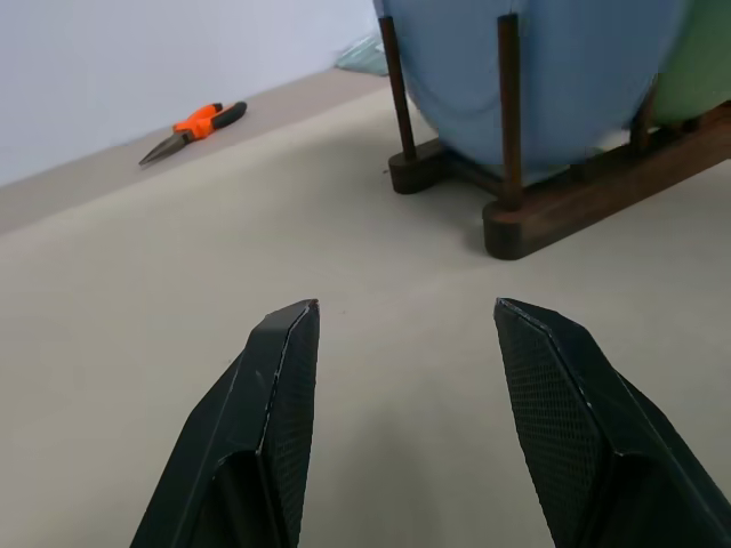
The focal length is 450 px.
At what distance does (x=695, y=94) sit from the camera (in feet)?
0.65

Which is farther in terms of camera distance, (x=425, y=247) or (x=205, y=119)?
(x=205, y=119)

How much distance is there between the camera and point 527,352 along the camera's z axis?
84 millimetres

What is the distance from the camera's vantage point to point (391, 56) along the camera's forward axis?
24.1 cm

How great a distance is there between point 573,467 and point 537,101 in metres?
0.15

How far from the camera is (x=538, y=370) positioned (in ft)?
0.26

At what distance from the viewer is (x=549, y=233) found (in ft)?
0.65

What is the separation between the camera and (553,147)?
191 mm

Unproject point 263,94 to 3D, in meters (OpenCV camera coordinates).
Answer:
(-0.135, -0.242, 0.590)

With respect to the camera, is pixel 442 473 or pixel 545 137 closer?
pixel 442 473

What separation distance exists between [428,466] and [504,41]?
5.67 inches

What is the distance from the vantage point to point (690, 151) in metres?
0.22

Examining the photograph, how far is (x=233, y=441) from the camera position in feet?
0.20

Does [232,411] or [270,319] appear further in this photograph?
[270,319]

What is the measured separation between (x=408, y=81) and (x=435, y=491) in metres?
0.21

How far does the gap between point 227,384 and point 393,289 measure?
0.13 m

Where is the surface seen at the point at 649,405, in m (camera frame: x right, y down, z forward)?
(0.041, 0.019, 0.064)

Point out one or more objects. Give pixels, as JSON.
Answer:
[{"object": "green plate", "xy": [696, 67]}]
